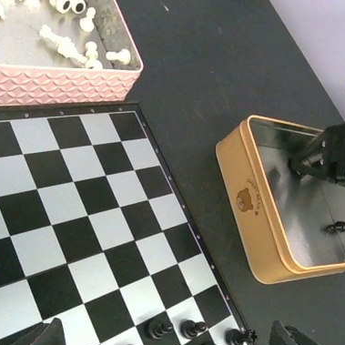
Does aligning the hand with the pink tin located at column 37, row 87 involve moving right? True or false?
=> False
Report the distance the pink tin located at column 37, row 87 lies ahead of the fingertips along the gripper's heading.
=> 24.7 cm
